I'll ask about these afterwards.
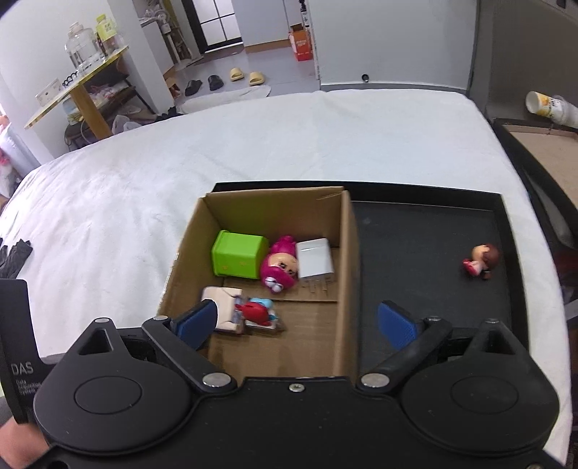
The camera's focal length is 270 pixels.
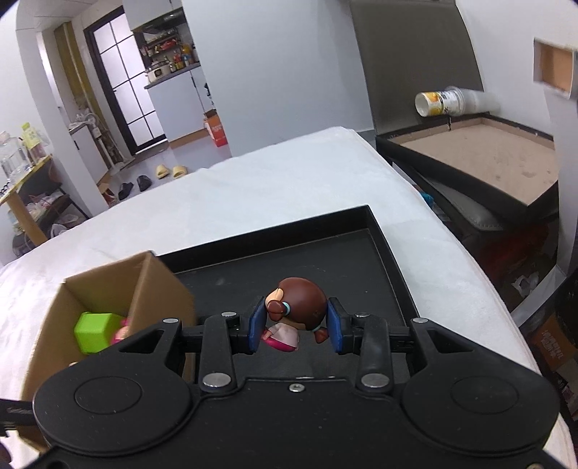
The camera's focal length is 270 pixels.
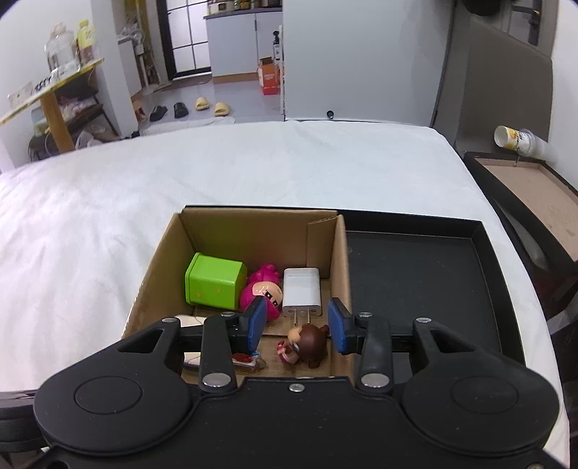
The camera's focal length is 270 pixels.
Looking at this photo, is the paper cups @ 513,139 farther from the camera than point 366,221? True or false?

True

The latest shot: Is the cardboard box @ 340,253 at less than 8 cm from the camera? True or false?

False

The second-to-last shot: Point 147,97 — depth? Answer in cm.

225.2

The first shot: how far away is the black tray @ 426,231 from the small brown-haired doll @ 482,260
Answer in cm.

7.7

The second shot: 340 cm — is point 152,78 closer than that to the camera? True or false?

True

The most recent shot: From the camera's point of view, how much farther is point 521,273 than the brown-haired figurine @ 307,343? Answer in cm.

7.2

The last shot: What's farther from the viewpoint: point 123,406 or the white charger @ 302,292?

white charger @ 302,292

